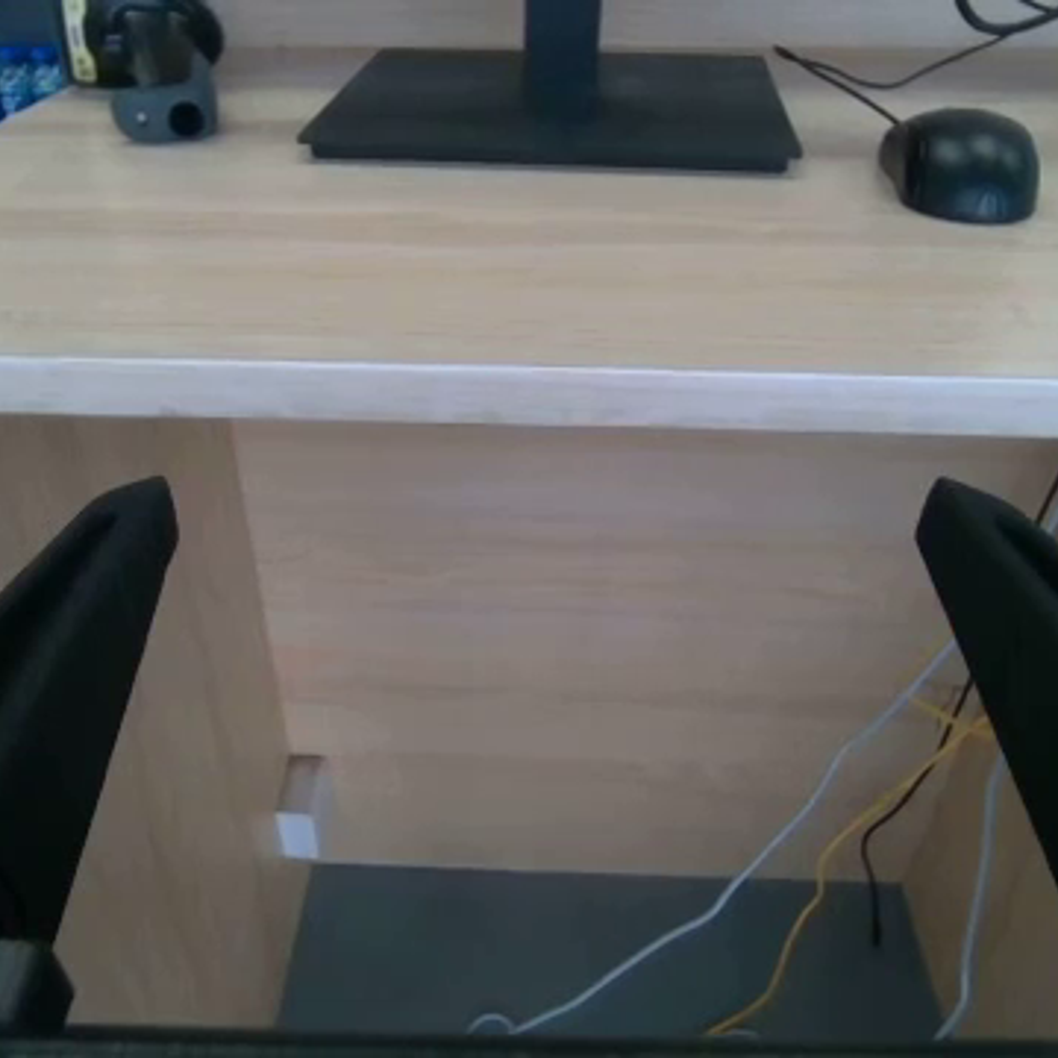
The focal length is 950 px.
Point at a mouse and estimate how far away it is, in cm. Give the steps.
Pixel: (959, 160)
Edges: (880, 166), (1038, 166)
Apparent size = 1038 - 880 = 158 px
Actual size ≈ 6.3 cm
Distance = focal length * actual size / apparent size = 950 * 6.3 / 158 = 37.9 cm
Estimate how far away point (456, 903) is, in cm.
117.2
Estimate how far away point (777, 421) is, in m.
0.288
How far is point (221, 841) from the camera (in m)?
0.857
